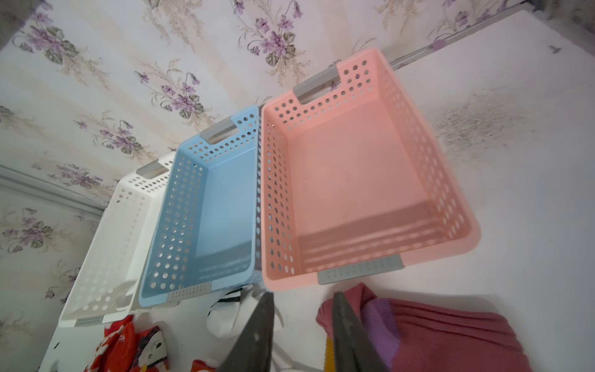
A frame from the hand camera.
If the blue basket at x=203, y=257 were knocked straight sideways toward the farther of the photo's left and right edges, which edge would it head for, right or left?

right

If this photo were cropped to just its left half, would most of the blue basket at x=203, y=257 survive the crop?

yes

